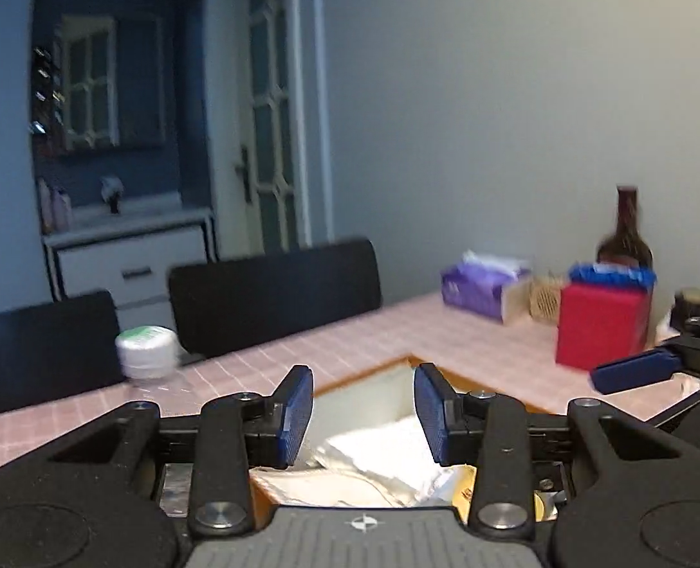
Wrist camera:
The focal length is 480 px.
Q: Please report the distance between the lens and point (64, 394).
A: 63.8 cm.
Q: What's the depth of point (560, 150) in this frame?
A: 74.4 cm.
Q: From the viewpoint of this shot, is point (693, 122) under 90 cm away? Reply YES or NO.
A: YES.
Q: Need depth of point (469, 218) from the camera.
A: 96.0 cm.
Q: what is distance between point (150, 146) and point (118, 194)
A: 31.8 cm.
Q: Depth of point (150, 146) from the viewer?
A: 232.7 cm.
